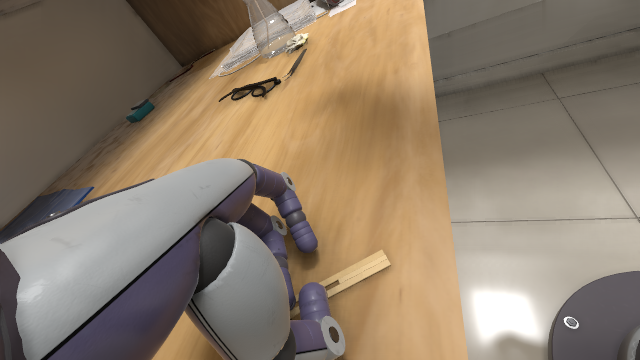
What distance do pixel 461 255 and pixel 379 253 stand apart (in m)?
0.82

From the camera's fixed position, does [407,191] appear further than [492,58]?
No

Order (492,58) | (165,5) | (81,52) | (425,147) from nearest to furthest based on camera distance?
(425,147), (81,52), (165,5), (492,58)

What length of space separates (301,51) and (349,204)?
0.44 m

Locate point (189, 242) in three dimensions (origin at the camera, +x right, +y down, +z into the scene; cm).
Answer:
(-3.6, 1.7, 6.6)

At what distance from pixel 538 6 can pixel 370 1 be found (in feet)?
3.23

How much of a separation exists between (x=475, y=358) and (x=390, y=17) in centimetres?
85.2

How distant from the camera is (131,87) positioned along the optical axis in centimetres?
94.0

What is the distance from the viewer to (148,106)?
0.78 metres

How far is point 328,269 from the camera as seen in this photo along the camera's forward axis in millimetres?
170

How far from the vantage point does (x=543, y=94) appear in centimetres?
110.5

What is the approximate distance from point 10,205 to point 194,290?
98.4 centimetres

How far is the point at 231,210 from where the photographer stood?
9.4 cm

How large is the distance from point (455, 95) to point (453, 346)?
59.48 inches

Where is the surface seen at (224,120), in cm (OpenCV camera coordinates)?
(-17.7, -11.0, 44.8)

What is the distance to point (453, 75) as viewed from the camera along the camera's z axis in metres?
1.30

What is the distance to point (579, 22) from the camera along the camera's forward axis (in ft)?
3.36

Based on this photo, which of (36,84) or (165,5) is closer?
(36,84)

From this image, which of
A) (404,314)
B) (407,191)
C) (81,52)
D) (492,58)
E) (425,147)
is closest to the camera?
(404,314)

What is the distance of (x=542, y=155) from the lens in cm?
92.7

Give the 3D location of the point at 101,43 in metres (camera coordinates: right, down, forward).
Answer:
(-0.782, -0.489, 0.868)

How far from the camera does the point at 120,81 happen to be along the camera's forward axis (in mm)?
909

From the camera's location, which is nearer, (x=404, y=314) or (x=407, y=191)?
(x=404, y=314)
